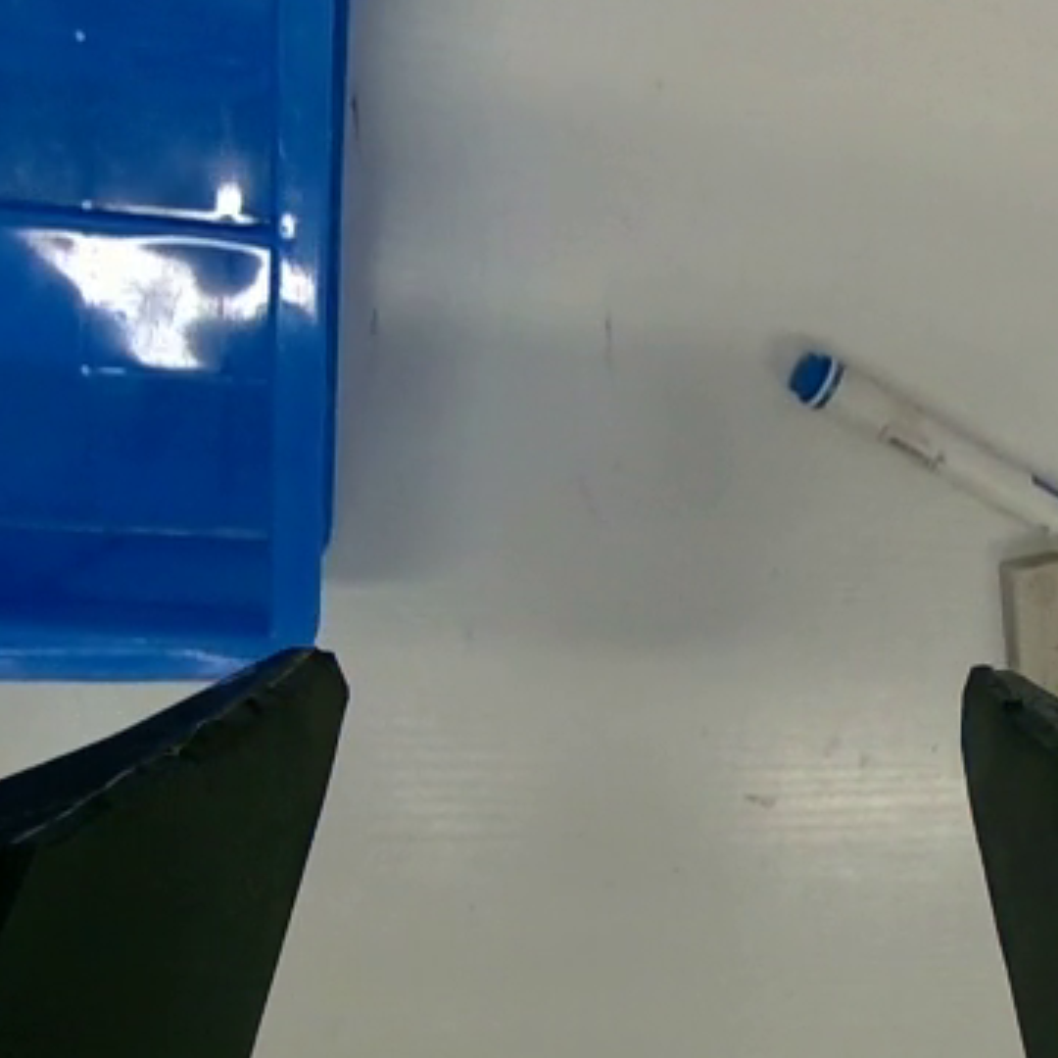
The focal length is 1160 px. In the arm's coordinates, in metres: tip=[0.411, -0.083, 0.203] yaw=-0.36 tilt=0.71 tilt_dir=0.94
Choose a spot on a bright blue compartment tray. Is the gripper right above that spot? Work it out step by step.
Bright blue compartment tray: at (48, 60)
Where the gripper would land: (525, 480)
Gap right in the picture ≈ -0.114 m
Gap up in the picture ≈ 0.107 m
Picture right, in the arm's axes = (cos(yaw), sin(yaw)) = (cos(-0.36), sin(-0.36)) = (0.936, -0.352)
Picture up, in the arm's axes = (-sin(yaw), cos(yaw)) = (0.352, 0.936)
Move = gap right * picture right + gap up * picture up = -0.114 * (0.936, -0.352) + 0.107 * (0.352, 0.936) = (-0.069, 0.140) m
Goal = tip + move = (0.411, -0.083) + (-0.069, 0.140) = (0.342, 0.057) m
Distance to move = sqrt((-0.069)^2 + 0.140^2) = 0.156 m
Lined up (within 0.02 m)? 0.156 >= 0.02, so no
